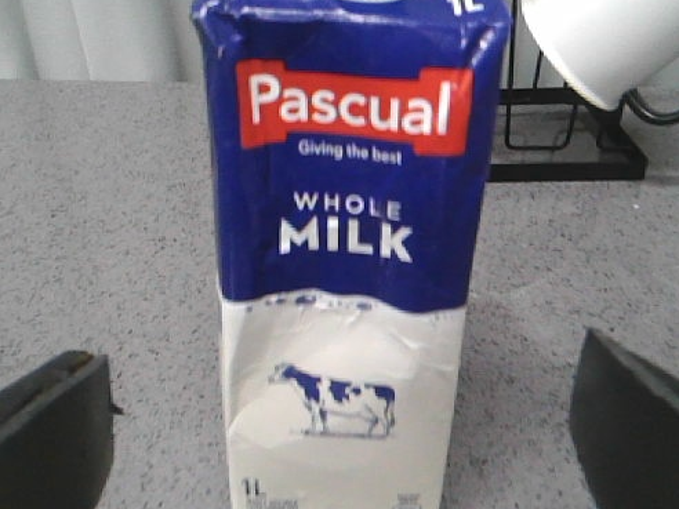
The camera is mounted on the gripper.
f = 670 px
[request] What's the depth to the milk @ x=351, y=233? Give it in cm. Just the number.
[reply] 17.4
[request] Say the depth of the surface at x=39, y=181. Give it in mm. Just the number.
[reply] 472
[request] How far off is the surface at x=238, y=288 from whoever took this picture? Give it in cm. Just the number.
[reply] 18.3
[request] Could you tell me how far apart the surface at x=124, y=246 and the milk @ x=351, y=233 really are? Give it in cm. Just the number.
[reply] 26.7
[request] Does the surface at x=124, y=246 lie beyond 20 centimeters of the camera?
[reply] Yes.
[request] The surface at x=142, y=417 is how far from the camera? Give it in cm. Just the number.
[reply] 30.0
